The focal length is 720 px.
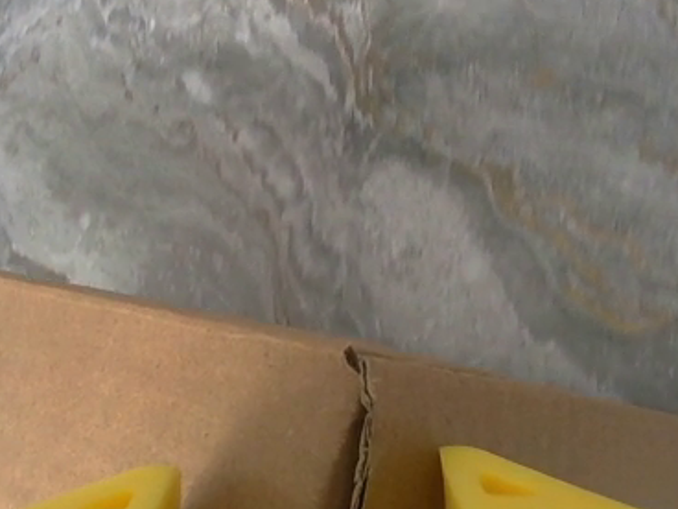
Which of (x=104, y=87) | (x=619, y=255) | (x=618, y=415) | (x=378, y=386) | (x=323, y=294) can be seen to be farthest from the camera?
(x=104, y=87)

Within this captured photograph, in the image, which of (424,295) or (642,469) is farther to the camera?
(424,295)

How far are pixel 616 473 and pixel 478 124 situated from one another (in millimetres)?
166

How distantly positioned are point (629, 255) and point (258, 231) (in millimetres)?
168

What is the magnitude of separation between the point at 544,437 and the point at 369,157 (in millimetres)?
203

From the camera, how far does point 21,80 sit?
1.716 feet

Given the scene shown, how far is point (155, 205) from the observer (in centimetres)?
39.3

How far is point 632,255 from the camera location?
237mm

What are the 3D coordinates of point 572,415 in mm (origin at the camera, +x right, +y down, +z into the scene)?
(40, 28, 128)

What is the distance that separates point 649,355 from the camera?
22.9 centimetres

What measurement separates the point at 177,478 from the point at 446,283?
0.654ft

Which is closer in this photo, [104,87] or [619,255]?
[619,255]

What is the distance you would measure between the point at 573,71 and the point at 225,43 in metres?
0.196

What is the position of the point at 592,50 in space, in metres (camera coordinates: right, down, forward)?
(0.090, -0.072, 0.257)

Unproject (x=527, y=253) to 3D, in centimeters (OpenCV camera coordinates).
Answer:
(6.6, -0.1, 25.9)

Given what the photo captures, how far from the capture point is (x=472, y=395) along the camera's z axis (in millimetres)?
105

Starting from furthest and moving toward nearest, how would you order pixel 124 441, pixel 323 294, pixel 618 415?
pixel 323 294, pixel 618 415, pixel 124 441

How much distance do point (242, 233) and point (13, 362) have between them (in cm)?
20.9

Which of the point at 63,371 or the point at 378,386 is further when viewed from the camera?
the point at 63,371

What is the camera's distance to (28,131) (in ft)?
1.639

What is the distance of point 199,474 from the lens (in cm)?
10.1

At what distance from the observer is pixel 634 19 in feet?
0.820

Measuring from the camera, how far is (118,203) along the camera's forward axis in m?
0.414
